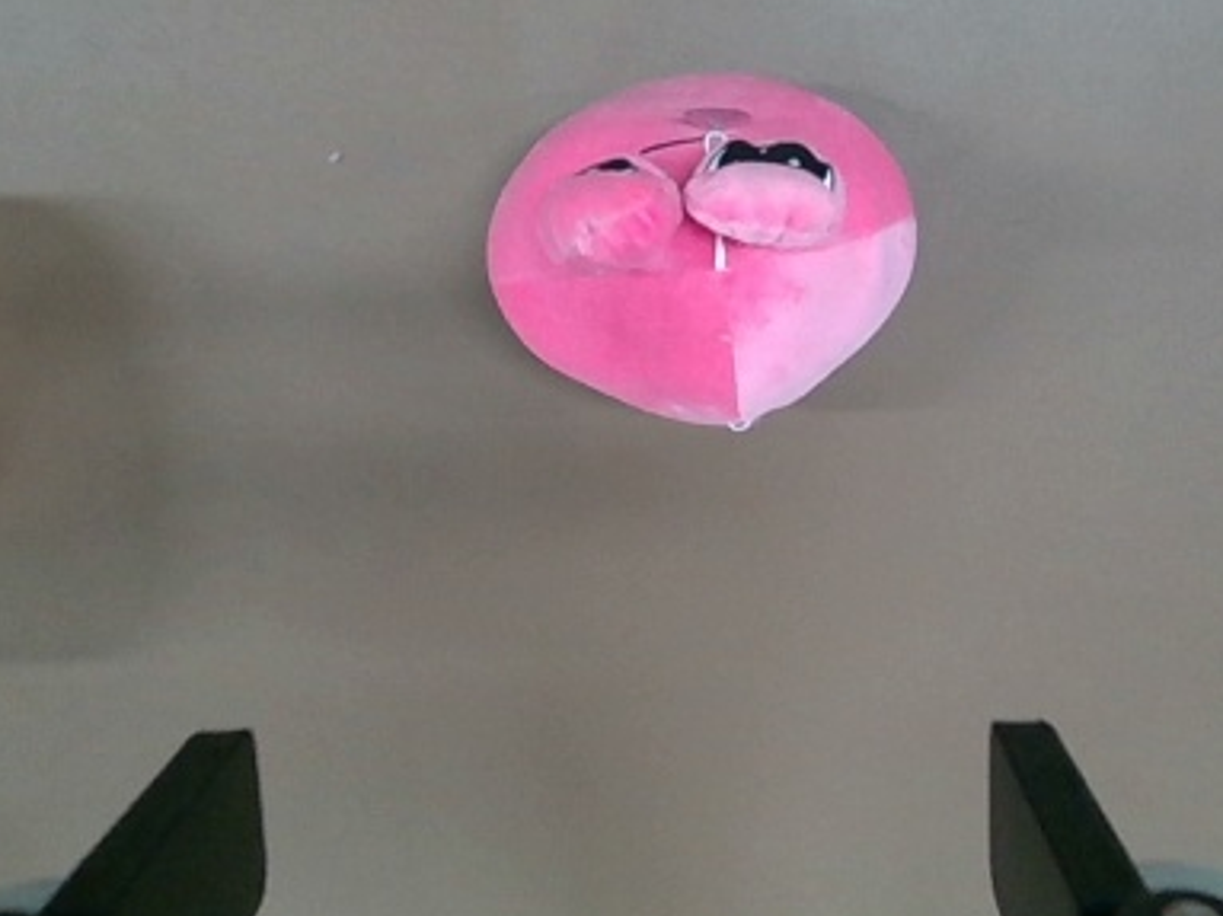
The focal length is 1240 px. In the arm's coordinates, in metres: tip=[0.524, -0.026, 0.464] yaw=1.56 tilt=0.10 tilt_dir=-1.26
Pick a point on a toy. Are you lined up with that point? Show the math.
Toy: at (704, 247)
Going straight down, the gripper lands at: (750, 330)
Error right in the picture ≈ -0.015 m
Error up in the picture ≈ 0.034 m
Picture right, in the arm's axes = (cos(yaw), sin(yaw)) = (cos(1.56), sin(1.56)) = (0.011, 1.000)
Picture up, in the arm's axes = (-sin(yaw), cos(yaw)) = (-1.000, 0.011)
Move = error right × picture right + error up × picture up = -0.015 × (0.011, 1.000) + 0.034 × (-1.000, 0.011) = (-0.034, -0.015) m
Goal = tip + move = (0.524, -0.026) + (-0.034, -0.015) = (0.490, -0.041) m
Length of the move = √((-0.034)² + (-0.015)²) = 0.037 m
Lined up (within 0.02 m)? 0.037 ≥ 0.02, so no
